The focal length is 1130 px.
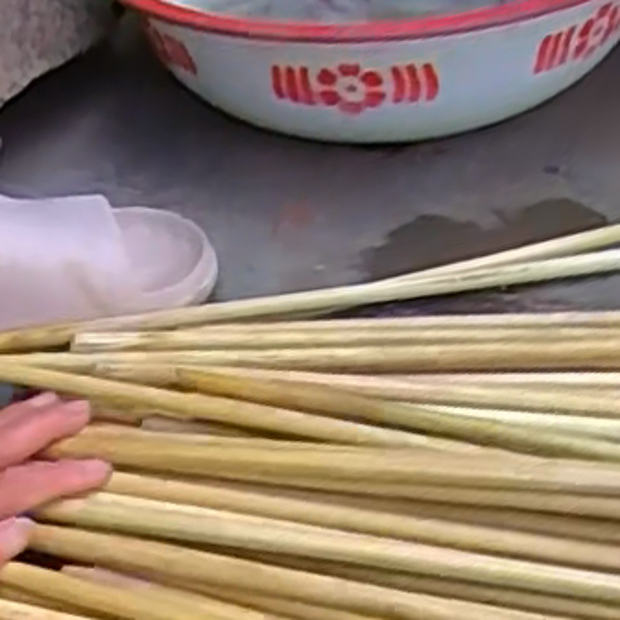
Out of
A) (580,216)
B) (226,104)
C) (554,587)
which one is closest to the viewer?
(554,587)

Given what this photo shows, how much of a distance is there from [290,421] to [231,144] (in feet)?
0.944

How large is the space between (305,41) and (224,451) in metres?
0.247

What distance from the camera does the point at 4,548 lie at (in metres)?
0.462

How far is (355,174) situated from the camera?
2.344 ft

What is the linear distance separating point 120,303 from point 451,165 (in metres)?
0.246

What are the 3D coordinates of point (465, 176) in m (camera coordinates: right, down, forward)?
(0.096, -0.083, 0.710)

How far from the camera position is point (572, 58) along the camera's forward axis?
690mm

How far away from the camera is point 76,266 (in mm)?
589

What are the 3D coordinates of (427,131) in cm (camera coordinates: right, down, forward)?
(7.2, -11.0, 70.8)

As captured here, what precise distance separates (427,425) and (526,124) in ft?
1.023

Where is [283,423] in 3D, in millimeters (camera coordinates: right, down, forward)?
(-12, 50, 499)

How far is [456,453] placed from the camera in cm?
47.3

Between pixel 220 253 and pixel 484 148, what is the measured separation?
204mm

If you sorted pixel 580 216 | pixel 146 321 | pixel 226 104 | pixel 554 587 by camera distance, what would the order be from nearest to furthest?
pixel 554 587
pixel 146 321
pixel 580 216
pixel 226 104

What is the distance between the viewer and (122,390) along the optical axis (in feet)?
1.719

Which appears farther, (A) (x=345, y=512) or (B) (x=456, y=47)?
(B) (x=456, y=47)

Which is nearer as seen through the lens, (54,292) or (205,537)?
(205,537)

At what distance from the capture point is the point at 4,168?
726 millimetres

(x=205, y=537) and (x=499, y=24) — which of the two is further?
(x=499, y=24)

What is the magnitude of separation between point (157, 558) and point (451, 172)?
0.346 meters

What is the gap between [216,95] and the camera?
722 millimetres

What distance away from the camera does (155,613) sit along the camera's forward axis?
446 mm
